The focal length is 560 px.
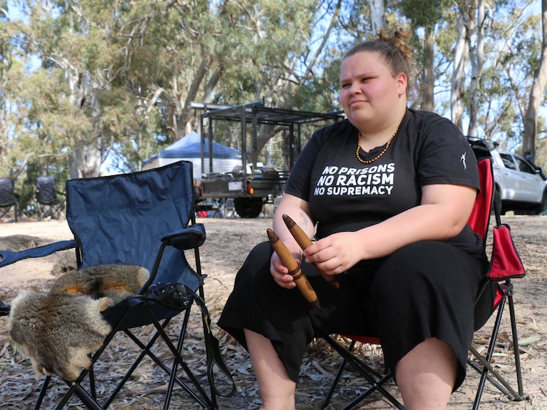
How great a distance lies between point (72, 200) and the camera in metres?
2.69

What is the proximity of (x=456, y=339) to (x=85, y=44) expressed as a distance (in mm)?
19624

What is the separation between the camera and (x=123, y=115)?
1969 centimetres

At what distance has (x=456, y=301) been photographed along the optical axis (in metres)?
1.47

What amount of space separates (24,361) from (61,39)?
60.4 ft

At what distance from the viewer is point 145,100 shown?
71.5 ft

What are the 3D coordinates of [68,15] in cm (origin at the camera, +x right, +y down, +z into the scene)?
(-713, -659, 1944)

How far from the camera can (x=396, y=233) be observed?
5.24 ft

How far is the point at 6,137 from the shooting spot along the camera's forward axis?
2367 cm

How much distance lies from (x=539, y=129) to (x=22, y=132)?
86.6 ft

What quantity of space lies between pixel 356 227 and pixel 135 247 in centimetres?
126

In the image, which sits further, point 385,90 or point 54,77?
point 54,77

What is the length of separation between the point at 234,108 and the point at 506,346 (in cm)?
875

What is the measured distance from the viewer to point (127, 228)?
2.70m

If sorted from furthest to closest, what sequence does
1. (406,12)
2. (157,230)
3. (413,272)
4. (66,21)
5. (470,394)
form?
1. (66,21)
2. (406,12)
3. (157,230)
4. (470,394)
5. (413,272)

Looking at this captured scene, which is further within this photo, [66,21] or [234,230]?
[66,21]

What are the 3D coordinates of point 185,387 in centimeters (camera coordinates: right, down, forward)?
(-36, 74, 228)

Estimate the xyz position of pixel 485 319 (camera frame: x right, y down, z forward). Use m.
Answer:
(0.69, 0.37, 1.81)

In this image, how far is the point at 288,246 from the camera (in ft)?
5.77

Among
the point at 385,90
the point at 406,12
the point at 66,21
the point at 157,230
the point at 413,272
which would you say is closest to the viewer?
the point at 413,272

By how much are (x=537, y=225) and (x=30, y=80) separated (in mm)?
17606

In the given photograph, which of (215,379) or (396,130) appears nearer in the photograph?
(396,130)

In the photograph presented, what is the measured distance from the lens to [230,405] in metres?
2.25
